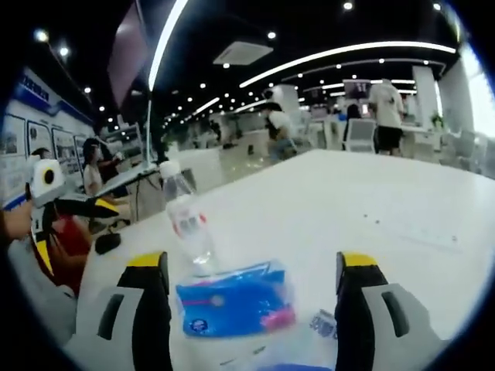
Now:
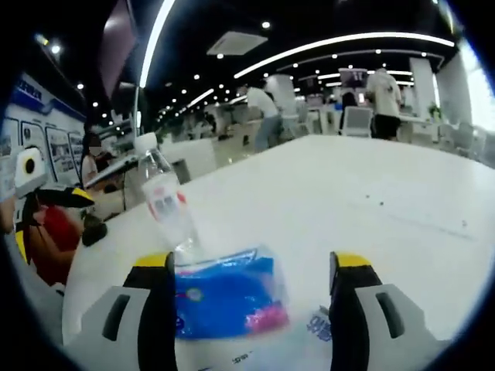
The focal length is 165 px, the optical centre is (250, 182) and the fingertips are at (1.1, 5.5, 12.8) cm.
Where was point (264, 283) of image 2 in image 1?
[276, 290]
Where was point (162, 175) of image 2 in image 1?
[186, 197]
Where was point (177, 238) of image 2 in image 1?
[197, 252]
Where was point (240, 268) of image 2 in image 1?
[255, 279]
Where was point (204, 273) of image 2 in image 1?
[223, 283]
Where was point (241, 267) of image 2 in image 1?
[256, 277]
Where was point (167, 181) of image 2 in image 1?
[191, 202]
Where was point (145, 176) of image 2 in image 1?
[170, 199]
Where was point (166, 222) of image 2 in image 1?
[188, 239]
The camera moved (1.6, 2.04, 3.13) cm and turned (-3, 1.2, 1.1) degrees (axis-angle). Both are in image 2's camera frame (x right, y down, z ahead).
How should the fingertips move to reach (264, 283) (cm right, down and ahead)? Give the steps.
In image 1: (276, 290)
Lens distortion: too large to triangulate
Depth: about 12.4 cm
Right of the camera: about 1.2 cm
Down from the camera: about 8.8 cm
From the fingertips = (right, down, depth) - fingertips = (1.2, 8.8, 12.4) - (1.1, 5.5, 12.8) = (0.1, 3.3, -0.4) cm
Is that point where the fingertips would close? no
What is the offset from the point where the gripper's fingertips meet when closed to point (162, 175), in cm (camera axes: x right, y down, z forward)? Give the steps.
In image 1: (186, 197)
Lens distortion: too large to triangulate
Depth: about 18.6 cm
Right of the camera: about -11.1 cm
Down from the camera: about -0.8 cm
From the fingertips = (right, down, depth) - fingertips = (-11.1, -0.8, 18.6) - (1.1, 5.5, 12.8) = (-12.2, -6.3, 5.8) cm
Is that point where the fingertips would close? no
